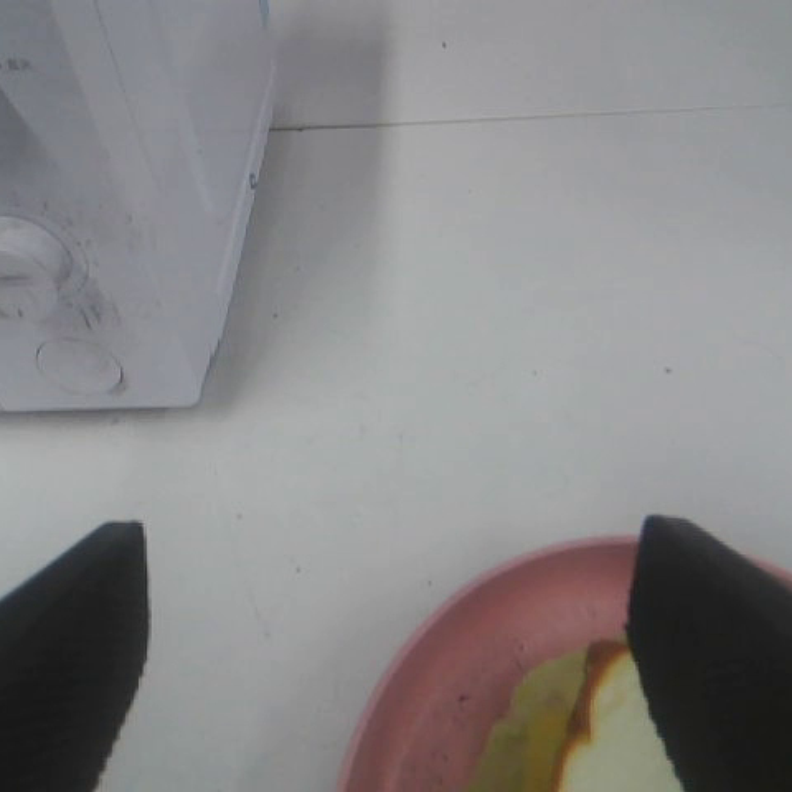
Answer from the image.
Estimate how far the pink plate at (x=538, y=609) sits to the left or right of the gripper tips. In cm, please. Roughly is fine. 6 to the right
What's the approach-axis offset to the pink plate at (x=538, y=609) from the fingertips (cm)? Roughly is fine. 15
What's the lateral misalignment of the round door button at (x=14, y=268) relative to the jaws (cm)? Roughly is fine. 13 to the left
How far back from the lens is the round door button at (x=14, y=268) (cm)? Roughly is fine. 29
